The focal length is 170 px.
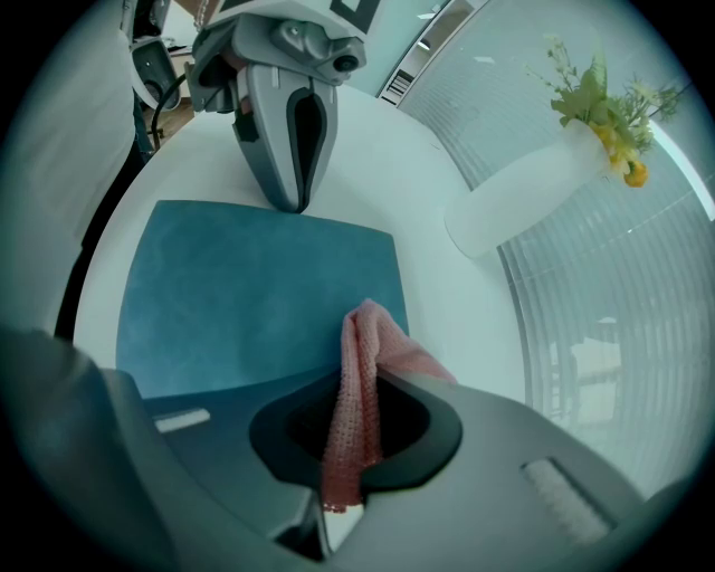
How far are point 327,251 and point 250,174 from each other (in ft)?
0.38

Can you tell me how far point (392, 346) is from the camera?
0.11 metres

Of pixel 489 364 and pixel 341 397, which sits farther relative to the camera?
pixel 489 364

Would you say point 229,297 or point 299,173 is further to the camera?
point 299,173

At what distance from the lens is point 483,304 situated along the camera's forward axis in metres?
0.23

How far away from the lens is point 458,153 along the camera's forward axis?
462 millimetres

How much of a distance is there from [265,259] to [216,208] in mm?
61

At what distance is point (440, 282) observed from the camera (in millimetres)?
197

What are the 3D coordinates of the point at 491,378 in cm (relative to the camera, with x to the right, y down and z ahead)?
(18.9, 13.8, 18.8)

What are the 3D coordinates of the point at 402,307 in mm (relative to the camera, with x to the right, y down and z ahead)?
(37, 22, 144)

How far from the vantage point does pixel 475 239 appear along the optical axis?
0.23 meters

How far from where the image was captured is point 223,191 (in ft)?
0.38

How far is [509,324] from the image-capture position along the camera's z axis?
0.864 ft

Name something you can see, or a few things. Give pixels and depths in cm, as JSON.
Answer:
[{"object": "pink cloth", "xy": [369, 359], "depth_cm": 9.9}]

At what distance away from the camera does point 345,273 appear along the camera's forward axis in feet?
0.43

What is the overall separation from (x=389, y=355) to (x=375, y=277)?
0.06 meters

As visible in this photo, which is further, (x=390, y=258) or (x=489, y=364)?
(x=489, y=364)

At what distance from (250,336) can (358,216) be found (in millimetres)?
147
